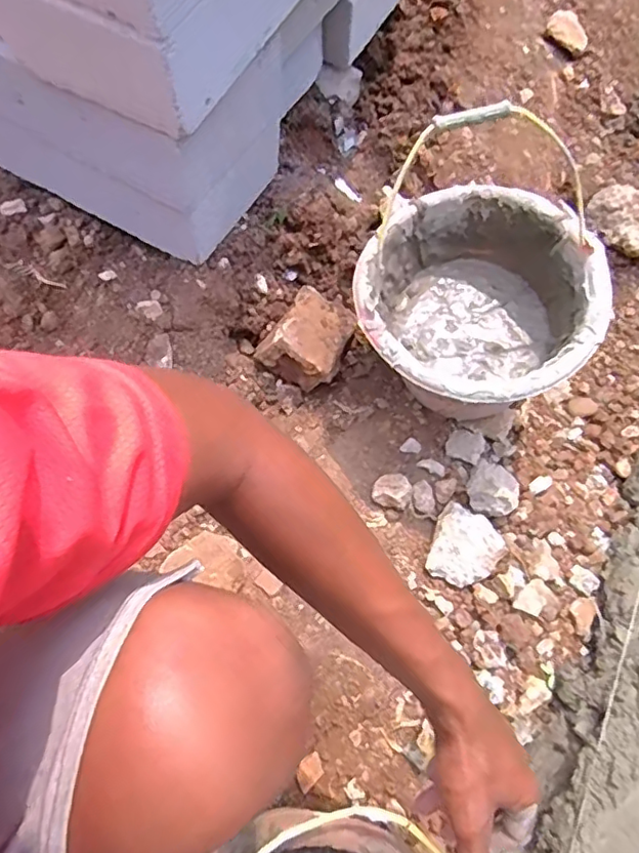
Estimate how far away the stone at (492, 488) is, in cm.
75.5
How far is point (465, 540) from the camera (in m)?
0.715
